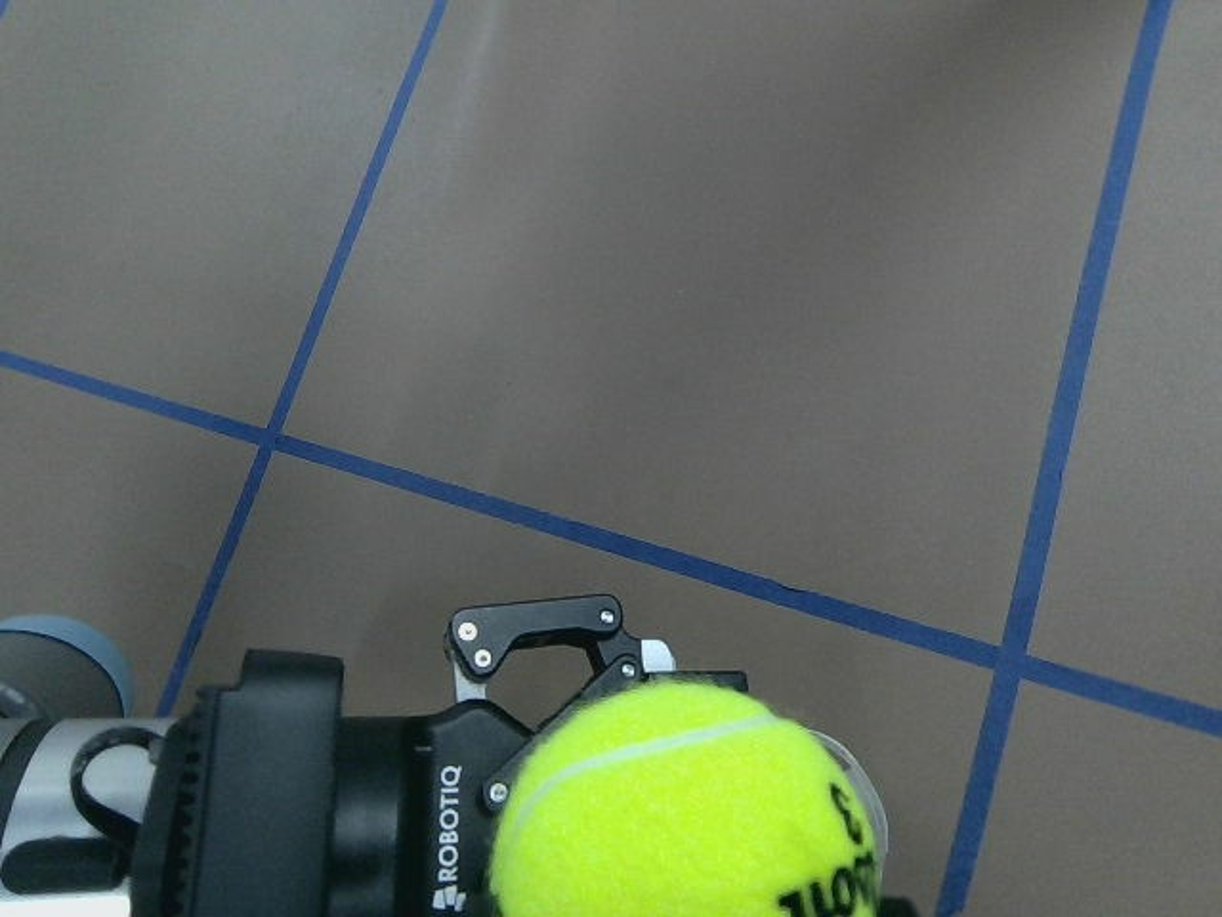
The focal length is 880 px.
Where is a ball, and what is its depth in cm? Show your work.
Location: (676, 801)
Edges: (510, 798), (856, 798)
Span in the image = 856 - 510 = 346 px
True span ≈ 5.2 cm
Depth = focal length · true span / span in the image = 880 · 5.2 / 346 = 13.2 cm
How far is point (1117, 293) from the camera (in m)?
0.392
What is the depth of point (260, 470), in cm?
51.0
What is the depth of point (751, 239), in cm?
45.1
